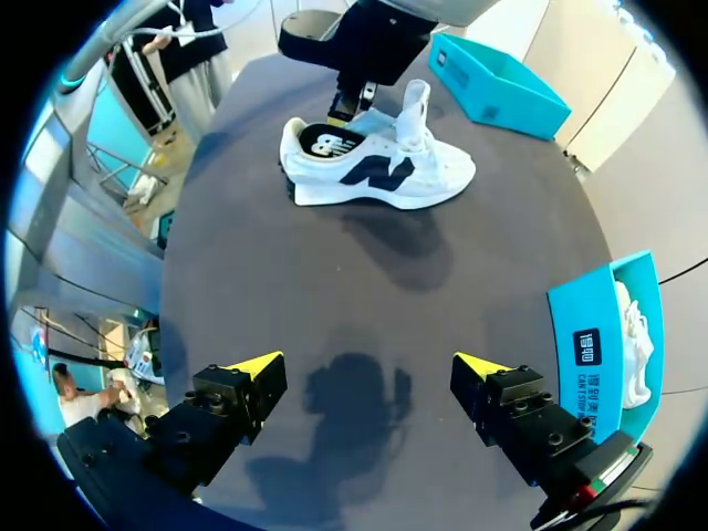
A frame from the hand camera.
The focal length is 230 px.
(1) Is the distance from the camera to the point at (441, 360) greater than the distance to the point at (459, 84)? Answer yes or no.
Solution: No.
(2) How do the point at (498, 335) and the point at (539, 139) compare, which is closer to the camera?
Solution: The point at (498, 335), I think.
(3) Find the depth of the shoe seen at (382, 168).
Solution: Estimated at 27.7 cm.
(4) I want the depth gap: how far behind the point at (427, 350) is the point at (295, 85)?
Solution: I'd say 16.6 cm.
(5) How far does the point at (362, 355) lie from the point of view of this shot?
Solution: The depth is 27.3 cm.
